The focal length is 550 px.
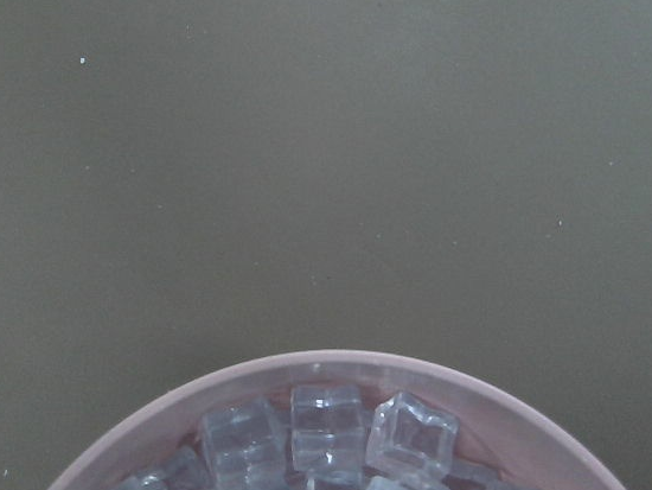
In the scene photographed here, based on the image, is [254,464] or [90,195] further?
[90,195]

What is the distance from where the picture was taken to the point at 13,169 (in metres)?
0.275

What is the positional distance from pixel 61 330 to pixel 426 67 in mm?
222

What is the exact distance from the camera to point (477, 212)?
269mm

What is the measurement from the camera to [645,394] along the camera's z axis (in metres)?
0.248

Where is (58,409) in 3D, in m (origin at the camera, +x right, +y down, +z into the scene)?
(-0.120, 0.074, 0.247)

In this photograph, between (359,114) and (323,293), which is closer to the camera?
(323,293)

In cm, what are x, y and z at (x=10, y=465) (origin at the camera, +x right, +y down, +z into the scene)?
(-13.9, 9.7, 24.2)

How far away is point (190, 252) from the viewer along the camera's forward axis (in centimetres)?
26.4

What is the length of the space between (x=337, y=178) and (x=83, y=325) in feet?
0.454

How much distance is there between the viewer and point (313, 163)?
275 mm

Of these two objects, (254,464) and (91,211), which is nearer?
(254,464)

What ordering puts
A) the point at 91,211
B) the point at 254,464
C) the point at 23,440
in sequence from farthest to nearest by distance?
the point at 91,211
the point at 23,440
the point at 254,464

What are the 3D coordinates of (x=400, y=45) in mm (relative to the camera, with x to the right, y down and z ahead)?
(39, -105, 291)

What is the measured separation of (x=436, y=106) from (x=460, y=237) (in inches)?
2.77

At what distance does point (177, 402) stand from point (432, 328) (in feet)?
0.444

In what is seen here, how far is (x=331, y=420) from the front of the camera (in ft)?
0.608

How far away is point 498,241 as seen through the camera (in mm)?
265

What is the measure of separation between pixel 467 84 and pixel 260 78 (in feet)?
0.353

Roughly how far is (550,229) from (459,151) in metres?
0.058

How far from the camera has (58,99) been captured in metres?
0.284

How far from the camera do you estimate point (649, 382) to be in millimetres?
249

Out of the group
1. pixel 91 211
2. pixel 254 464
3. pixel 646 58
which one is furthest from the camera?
pixel 646 58
